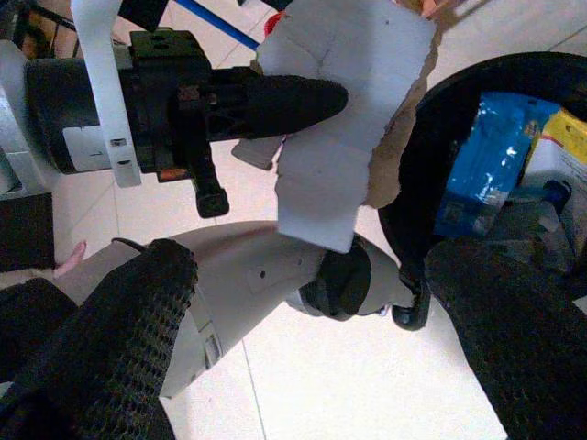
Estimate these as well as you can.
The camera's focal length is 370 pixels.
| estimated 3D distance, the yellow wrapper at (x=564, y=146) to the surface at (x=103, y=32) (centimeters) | 49.2 |
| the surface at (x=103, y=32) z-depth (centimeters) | 13.3 |
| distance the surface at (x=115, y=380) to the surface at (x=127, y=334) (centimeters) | 0.8 |
